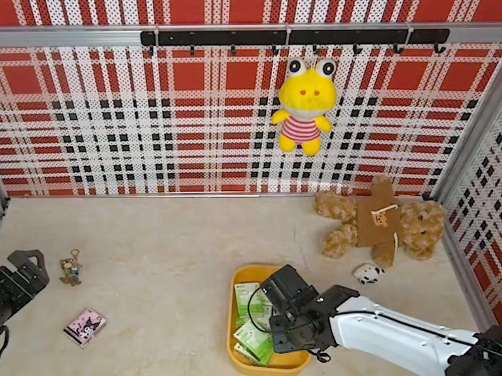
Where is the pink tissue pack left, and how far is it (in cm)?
(88, 324), 97.2 cm
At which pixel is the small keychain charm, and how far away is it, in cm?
(72, 274), 107.5 cm
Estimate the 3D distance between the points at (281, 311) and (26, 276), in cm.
39.5
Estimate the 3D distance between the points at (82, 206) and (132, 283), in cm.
30.8
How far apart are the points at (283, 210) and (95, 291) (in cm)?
54.2
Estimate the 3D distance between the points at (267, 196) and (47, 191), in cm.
60.8
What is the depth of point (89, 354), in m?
0.96
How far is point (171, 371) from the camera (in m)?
0.93
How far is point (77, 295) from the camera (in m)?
1.06
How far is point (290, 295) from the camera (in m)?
0.72
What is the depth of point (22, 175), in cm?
123.4
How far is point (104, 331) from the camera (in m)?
0.99
